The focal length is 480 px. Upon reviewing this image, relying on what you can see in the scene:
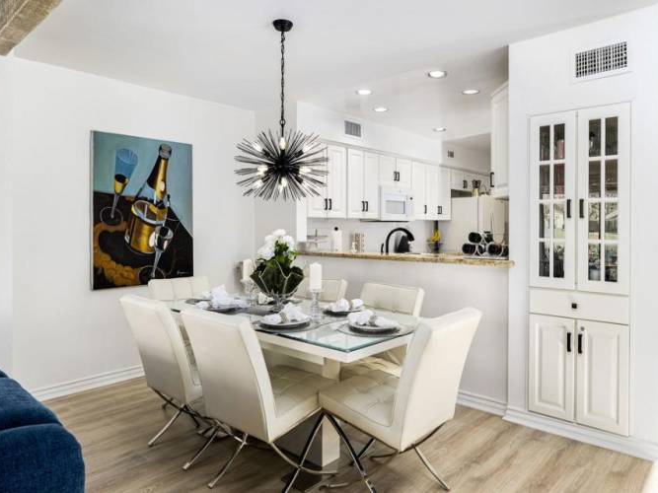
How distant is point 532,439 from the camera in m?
2.90

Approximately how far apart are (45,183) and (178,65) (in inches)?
53.7

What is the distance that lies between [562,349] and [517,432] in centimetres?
61

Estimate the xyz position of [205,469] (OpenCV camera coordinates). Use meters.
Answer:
(-0.66, 1.21, 2.62)

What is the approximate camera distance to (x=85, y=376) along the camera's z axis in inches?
158

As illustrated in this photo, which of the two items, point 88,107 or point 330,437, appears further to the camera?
point 88,107

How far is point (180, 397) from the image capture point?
2.62 meters

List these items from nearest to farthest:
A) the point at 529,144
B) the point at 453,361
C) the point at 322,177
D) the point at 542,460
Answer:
1. the point at 453,361
2. the point at 542,460
3. the point at 529,144
4. the point at 322,177

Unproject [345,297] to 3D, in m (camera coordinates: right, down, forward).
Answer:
(0.15, 0.44, 4.15)

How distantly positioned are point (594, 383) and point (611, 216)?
1019 millimetres

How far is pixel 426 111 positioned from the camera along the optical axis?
5021 millimetres

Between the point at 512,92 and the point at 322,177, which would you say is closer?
the point at 512,92

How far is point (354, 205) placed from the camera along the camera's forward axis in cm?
528

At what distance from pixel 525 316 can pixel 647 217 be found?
0.95 meters

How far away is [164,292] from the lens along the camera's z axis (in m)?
3.56

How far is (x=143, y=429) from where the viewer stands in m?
3.16

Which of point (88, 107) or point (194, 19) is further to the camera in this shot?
point (88, 107)

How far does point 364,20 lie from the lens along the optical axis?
113 inches

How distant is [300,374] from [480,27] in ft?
7.72

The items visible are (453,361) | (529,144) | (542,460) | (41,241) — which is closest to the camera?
(453,361)

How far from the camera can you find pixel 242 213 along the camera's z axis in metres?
5.06

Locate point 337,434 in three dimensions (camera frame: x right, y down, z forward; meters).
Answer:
(0.05, 1.05, 2.67)

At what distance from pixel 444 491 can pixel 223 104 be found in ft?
13.1
